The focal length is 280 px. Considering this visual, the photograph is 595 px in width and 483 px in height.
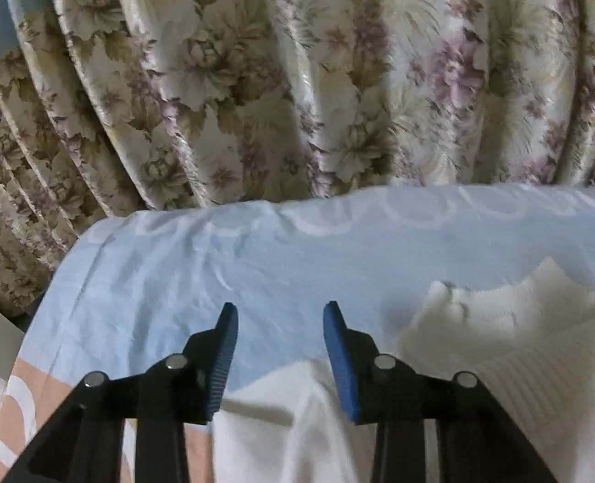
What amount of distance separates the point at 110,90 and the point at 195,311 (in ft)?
1.39

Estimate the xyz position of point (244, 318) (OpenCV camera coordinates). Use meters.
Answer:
(-0.042, 0.062, 0.217)

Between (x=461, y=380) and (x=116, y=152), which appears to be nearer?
(x=461, y=380)

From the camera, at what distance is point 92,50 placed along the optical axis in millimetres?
296

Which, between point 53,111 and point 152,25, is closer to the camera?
point 152,25

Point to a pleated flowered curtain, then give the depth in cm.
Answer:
(279, 72), 41.6 cm

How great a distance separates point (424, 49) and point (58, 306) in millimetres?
597

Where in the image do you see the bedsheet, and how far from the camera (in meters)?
(196, 264), 0.260 meters

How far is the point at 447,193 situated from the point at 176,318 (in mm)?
299

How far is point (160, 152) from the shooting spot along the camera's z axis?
49.4 cm

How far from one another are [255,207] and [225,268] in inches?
3.33

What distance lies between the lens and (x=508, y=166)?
432 mm

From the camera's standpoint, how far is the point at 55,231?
61.3 cm

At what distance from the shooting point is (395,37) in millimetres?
344

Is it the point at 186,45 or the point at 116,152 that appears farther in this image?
the point at 116,152

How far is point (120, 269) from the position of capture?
265 mm

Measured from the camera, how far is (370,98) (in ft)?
1.41

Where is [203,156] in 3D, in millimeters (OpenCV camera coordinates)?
(-149, -136, 421)

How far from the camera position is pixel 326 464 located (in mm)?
130
